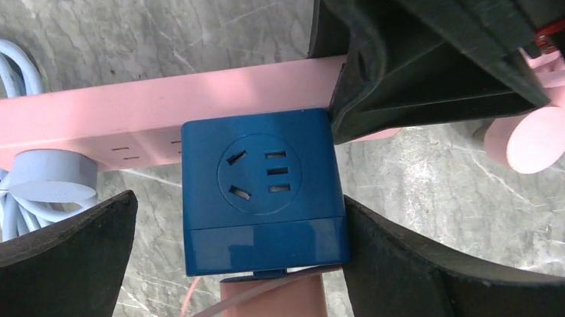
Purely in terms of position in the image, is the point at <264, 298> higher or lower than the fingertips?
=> Lower
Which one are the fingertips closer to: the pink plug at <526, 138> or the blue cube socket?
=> The blue cube socket
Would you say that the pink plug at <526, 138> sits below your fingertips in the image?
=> No
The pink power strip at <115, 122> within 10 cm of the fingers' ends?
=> Yes
